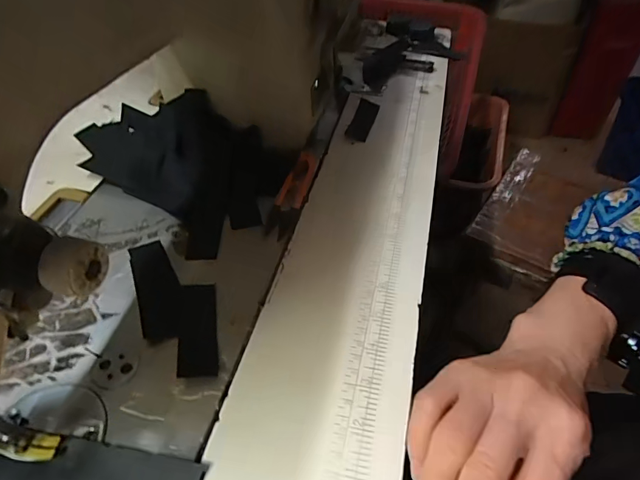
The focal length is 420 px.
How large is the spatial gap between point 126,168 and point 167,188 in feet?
0.15

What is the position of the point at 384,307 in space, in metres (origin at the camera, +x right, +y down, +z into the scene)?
(0.047, 0.048, 0.297)

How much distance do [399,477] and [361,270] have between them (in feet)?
1.03

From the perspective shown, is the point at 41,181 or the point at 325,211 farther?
the point at 325,211

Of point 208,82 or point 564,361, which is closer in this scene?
point 564,361

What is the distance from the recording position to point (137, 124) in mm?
434

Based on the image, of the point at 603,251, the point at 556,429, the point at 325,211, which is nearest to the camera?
the point at 556,429

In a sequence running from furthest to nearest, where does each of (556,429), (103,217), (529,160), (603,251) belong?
(529,160) > (103,217) > (603,251) > (556,429)

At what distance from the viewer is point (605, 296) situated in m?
0.27

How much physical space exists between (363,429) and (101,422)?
149mm

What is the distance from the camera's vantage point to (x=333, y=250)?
51.6 cm

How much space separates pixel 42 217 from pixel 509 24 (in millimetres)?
1209

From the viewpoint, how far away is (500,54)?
1.20m

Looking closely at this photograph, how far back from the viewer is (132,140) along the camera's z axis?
420mm

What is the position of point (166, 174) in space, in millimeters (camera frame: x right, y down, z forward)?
(-136, -59, 388)

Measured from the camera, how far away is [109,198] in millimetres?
371

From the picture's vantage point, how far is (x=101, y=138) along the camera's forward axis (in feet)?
1.38

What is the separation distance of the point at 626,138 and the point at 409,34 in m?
1.19

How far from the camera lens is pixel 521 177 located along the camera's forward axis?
77.0 cm

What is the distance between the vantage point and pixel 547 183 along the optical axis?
749mm

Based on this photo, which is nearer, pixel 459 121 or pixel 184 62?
pixel 184 62

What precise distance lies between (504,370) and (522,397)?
0.077ft

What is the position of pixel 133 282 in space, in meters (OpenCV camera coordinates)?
(-0.130, 0.030, 0.309)
